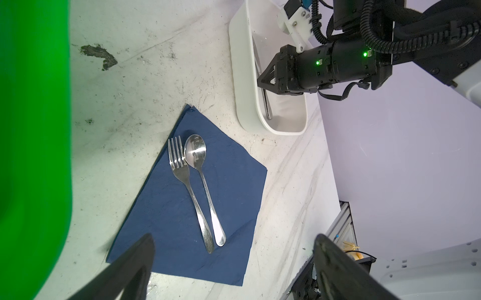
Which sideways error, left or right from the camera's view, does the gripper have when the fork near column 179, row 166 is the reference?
Right

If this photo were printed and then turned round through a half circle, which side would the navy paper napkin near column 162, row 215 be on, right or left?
Right

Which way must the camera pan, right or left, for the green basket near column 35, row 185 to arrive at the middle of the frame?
Left

